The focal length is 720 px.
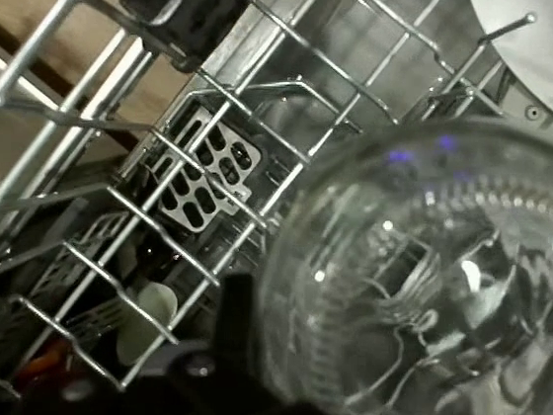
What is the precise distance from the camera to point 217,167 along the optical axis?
1.957 feet

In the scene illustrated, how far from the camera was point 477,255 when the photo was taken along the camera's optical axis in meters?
0.14

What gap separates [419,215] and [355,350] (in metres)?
0.03

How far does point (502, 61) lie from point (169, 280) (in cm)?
33.0

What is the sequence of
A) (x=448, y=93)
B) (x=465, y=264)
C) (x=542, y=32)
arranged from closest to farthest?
1. (x=465, y=264)
2. (x=542, y=32)
3. (x=448, y=93)

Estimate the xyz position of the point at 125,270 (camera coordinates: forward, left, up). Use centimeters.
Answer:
(63.9, 13.2, -5.6)

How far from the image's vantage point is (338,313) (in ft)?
0.45

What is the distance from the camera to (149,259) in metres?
0.63

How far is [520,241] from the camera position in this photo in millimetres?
135

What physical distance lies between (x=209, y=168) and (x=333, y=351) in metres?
0.46

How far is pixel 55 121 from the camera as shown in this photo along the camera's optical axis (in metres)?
0.26

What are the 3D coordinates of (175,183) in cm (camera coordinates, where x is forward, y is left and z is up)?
(59.9, 8.3, 2.0)

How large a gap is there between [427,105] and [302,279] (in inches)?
11.41

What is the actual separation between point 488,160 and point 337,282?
3.7 cm

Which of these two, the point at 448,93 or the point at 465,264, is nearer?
the point at 465,264

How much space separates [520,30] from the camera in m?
0.37

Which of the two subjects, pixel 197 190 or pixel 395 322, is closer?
pixel 395 322

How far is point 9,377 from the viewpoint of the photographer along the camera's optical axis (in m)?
0.42

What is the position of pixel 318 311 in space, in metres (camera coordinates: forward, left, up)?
(0.136, -0.008, -0.020)

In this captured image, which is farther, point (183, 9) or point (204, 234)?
point (204, 234)

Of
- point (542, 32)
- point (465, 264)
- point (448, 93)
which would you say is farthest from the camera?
point (448, 93)

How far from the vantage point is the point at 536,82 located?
1.284 ft
